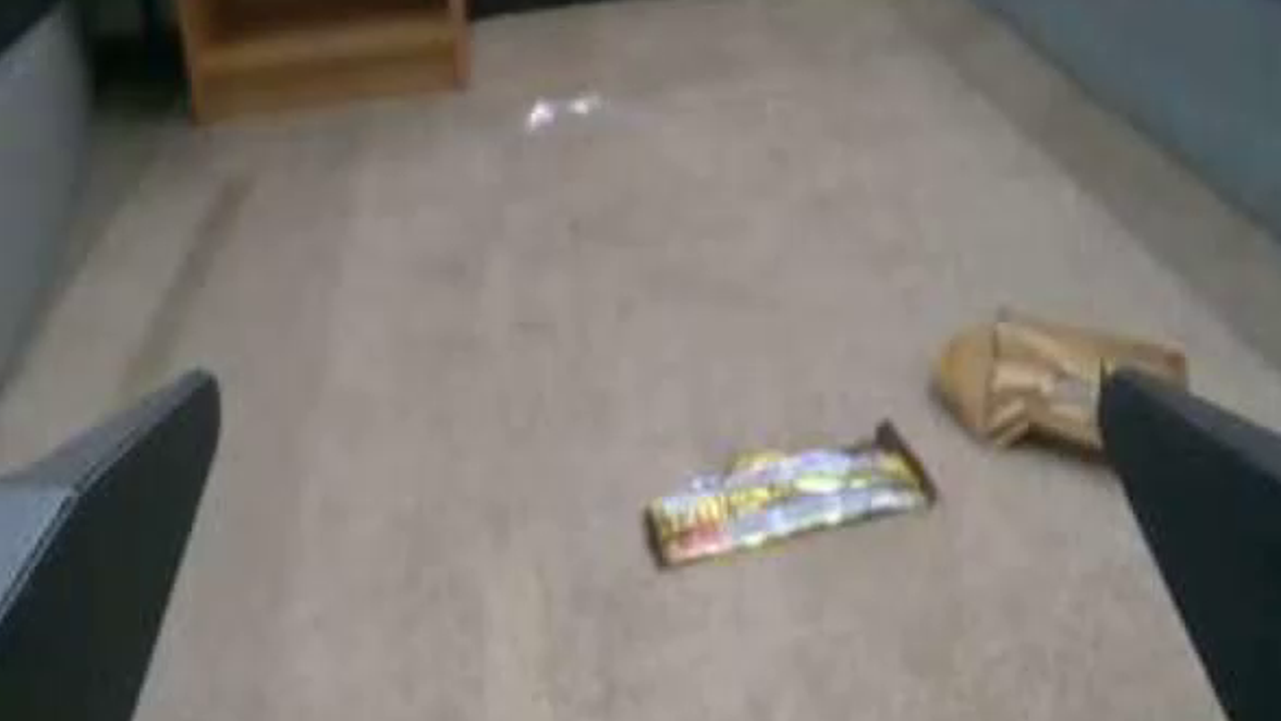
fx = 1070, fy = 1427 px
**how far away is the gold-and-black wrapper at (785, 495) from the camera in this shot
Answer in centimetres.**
Somewhere near 76.3 centimetres.

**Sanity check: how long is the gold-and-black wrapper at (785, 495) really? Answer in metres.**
Best guess, 0.205 metres.

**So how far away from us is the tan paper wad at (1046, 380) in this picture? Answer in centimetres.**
Close to 78.2 centimetres.

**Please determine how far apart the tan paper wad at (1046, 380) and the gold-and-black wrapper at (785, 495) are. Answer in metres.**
Roughly 0.206 metres.

